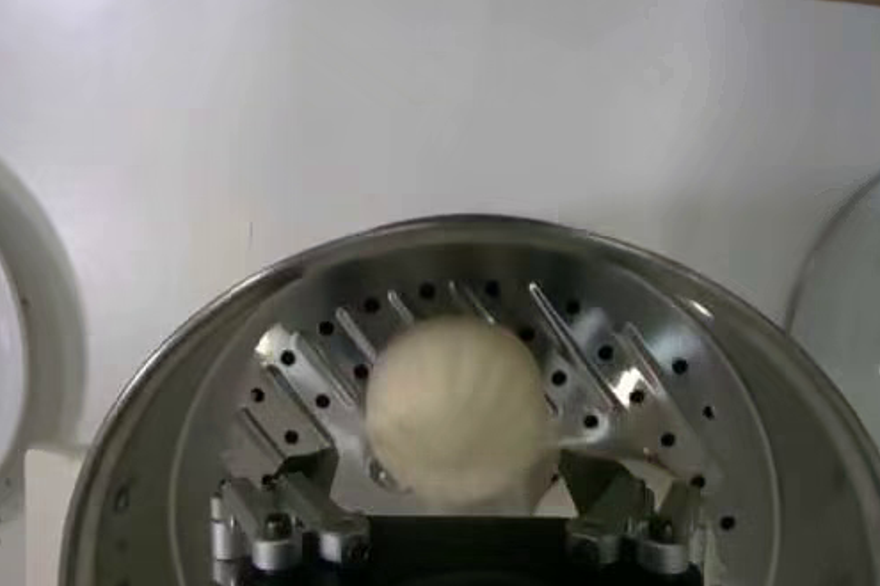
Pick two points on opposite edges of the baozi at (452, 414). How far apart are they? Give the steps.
Actual size ≈ 8.3 cm
Edges: (365, 414), (553, 414)
Size in the image = 553 - 365 = 188 px
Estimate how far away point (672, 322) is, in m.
0.25
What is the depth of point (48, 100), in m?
0.39
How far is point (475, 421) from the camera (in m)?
0.22
